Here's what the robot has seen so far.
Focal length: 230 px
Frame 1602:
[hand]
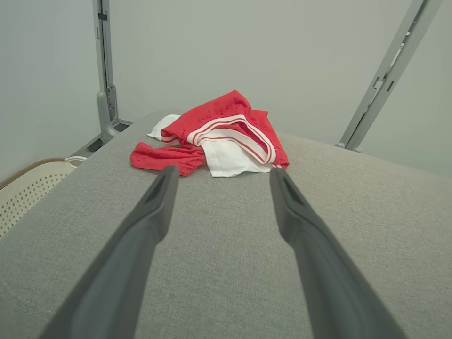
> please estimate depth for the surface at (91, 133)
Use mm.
In camera coordinates, the surface at (91, 133) has a depth of 831 mm.
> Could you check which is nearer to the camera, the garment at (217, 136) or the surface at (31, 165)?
Of the garment at (217, 136) and the surface at (31, 165), the shallower in depth is the garment at (217, 136).
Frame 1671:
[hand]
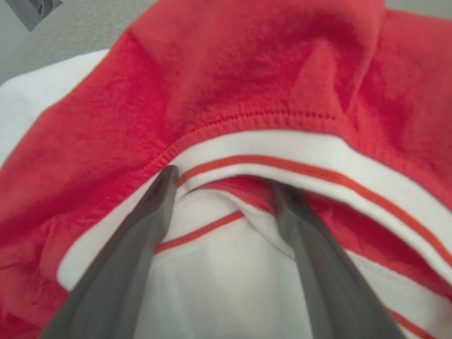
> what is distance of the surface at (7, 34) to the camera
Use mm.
From the viewpoint of this photo, the surface at (7, 34) is 434 mm away.
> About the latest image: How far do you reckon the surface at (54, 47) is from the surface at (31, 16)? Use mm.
The Euclidean distance from the surface at (54, 47) to the surface at (31, 16) measures 492 mm.
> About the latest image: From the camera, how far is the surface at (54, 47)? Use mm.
The surface at (54, 47) appears at a camera distance of 164 mm.
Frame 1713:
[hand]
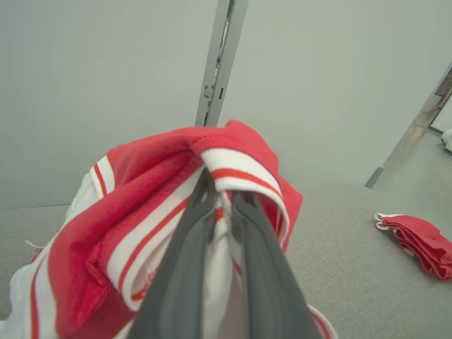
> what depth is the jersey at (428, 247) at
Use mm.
The range from the camera to the jersey at (428, 247) is 432 mm.
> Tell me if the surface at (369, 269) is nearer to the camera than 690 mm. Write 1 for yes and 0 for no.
1
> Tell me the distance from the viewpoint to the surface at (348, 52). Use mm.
The distance from the camera to the surface at (348, 52) is 762 mm.
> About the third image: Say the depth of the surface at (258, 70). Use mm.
The estimated depth of the surface at (258, 70) from the camera is 691 mm.
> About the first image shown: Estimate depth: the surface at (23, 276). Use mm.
The surface at (23, 276) appears at a camera distance of 226 mm.
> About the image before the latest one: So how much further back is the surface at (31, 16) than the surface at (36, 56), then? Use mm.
The distance from the camera to the surface at (31, 16) exceeds that to the surface at (36, 56) by 301 mm.
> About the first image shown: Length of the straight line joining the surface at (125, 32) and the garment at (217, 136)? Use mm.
The Euclidean distance from the surface at (125, 32) to the garment at (217, 136) measures 723 mm.
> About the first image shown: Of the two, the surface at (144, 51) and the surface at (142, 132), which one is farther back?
Checking the surface at (144, 51) against the surface at (142, 132), the farther from the camera turns out to be the surface at (144, 51).
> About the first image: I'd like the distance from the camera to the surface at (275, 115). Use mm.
The z-distance from the camera to the surface at (275, 115) is 899 mm.
